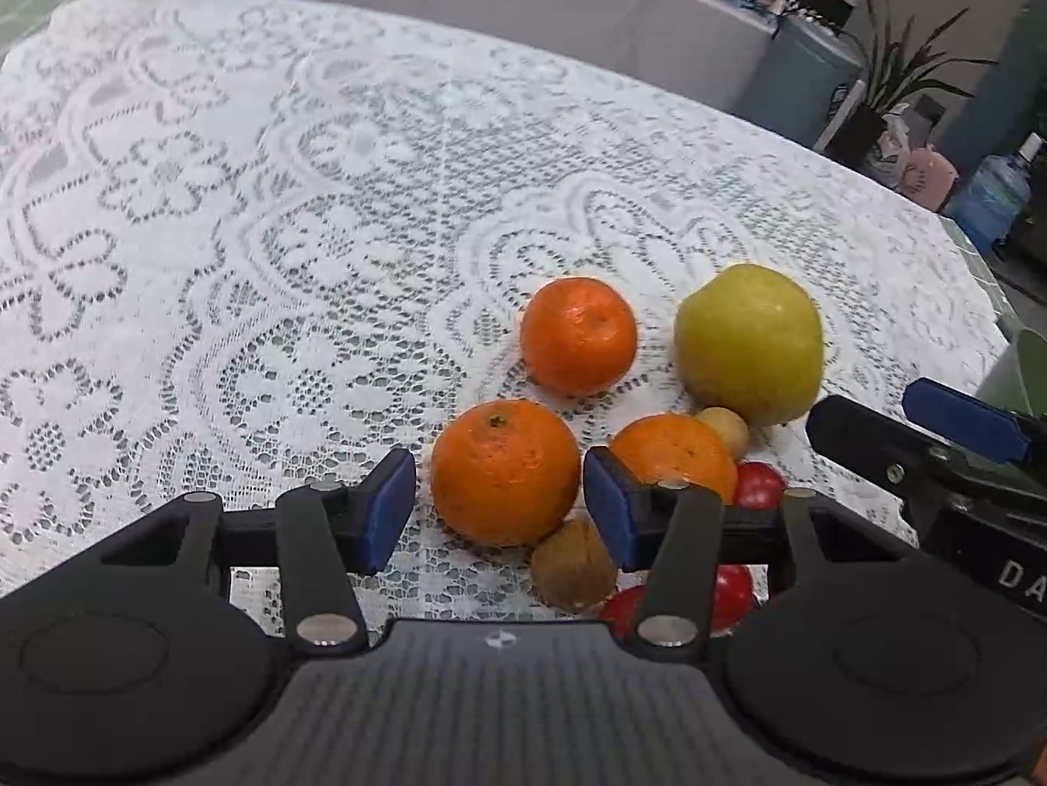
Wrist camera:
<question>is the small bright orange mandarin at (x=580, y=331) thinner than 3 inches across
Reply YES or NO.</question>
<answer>YES</answer>
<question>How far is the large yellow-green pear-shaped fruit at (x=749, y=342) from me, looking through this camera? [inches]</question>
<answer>approx. 8.0 inches</answer>
